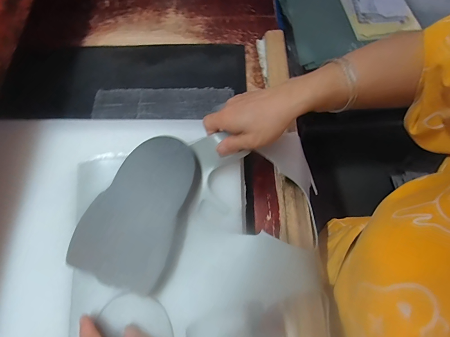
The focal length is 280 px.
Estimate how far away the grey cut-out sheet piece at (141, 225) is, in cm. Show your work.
Endpoints: (179, 139), (103, 283)
Physical size ~ 19.7 cm
Size in the image = sqrt((179 - 103)**2 + (283 - 139)**2) = 163 px
Distance = focal length * physical size / size in the image = 280 * 19.7 / 163 = 33.8 cm
